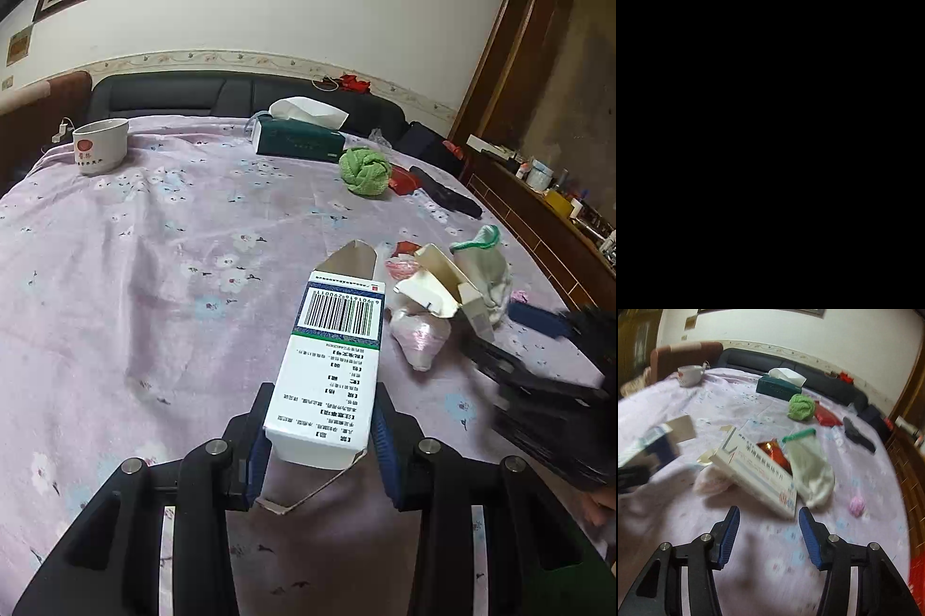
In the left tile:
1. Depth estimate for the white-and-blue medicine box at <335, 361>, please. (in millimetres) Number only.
104
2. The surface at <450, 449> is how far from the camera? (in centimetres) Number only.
7.1
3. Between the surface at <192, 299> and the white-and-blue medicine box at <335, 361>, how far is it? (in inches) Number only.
4.9
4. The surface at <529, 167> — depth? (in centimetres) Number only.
77.3
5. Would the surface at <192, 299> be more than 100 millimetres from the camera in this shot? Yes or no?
yes
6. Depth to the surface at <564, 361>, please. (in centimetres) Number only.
24.4
